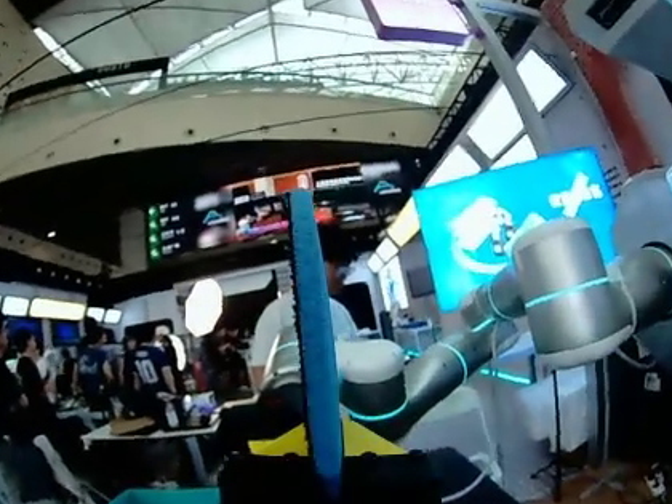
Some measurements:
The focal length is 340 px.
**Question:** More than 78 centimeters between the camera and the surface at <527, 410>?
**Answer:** Yes

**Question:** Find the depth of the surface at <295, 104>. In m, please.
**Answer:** Its depth is about 5.636 meters.

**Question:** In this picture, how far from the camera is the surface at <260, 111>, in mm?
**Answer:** 5495 millimeters, roughly.

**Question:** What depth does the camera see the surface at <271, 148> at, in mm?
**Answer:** It's roughly 5980 millimeters from the lens.

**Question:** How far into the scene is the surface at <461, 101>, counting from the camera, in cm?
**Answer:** I'd say 492.9 centimeters.

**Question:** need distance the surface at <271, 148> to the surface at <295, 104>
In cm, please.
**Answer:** About 91.7 centimeters, straight-line.

